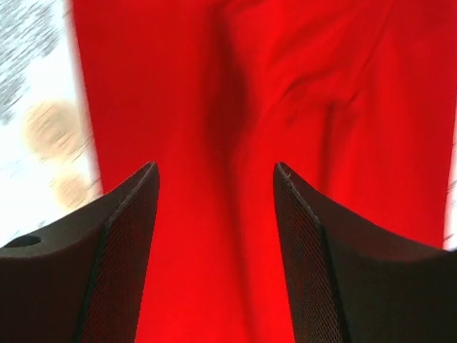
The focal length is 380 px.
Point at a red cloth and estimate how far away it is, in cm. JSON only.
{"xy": [264, 23], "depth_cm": 21.2}
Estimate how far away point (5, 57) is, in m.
0.220
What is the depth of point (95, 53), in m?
0.219
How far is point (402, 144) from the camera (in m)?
0.246
